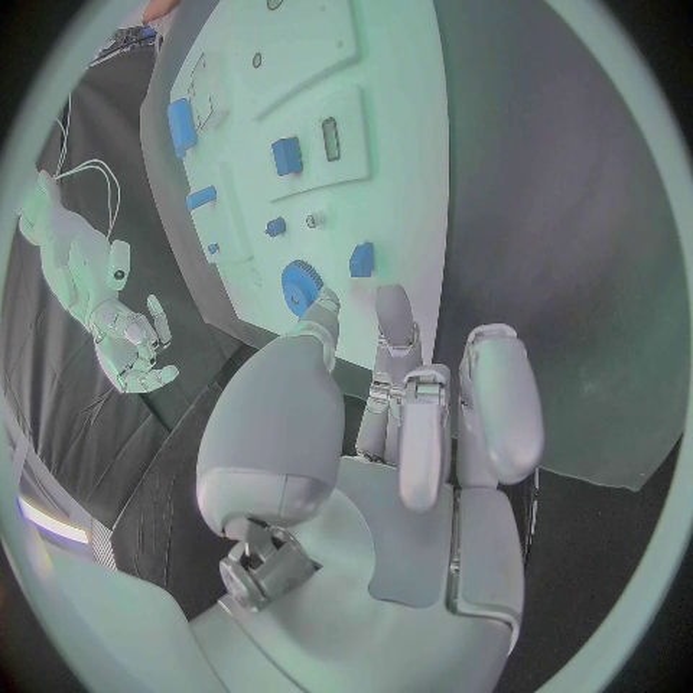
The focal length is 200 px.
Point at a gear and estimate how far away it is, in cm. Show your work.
Pixel: (301, 283)
Edges: (286, 300), (314, 267)
Apparent span = √((314 - 286)² + (300 - 267)²) = 43 px
True span ≈ 4.6 cm
Depth = focal length × true span / apparent span = 200 × 4.6 / 43 = 21.4 cm
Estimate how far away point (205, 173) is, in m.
0.188
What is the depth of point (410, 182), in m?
0.105
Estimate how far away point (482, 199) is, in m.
0.092
